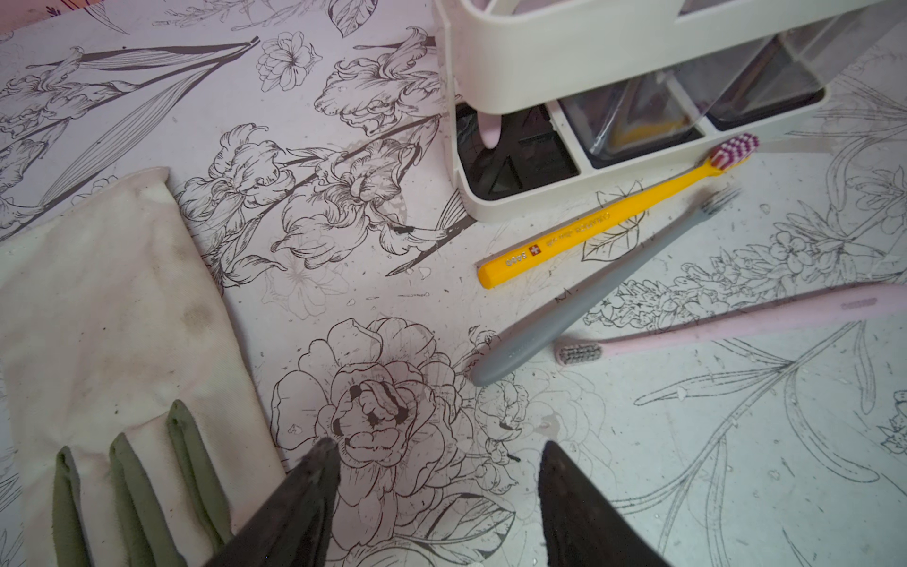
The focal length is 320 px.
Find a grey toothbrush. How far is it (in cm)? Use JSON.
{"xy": [527, 341], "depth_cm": 16.9}
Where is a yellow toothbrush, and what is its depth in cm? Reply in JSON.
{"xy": [521, 258], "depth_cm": 18.3}
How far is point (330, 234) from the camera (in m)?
0.210
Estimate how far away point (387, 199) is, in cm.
21.5
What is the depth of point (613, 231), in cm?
19.4
